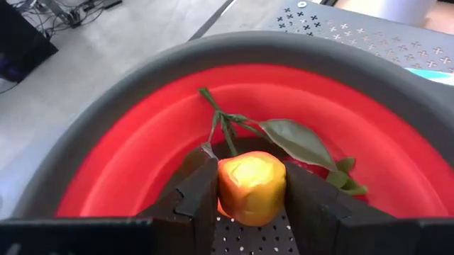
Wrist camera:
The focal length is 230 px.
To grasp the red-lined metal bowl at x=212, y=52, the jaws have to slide left.
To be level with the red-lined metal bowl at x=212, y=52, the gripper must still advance 40 millimetres.
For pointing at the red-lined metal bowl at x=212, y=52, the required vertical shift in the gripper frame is up.
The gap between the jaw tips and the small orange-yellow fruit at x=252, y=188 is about 23 millimetres.
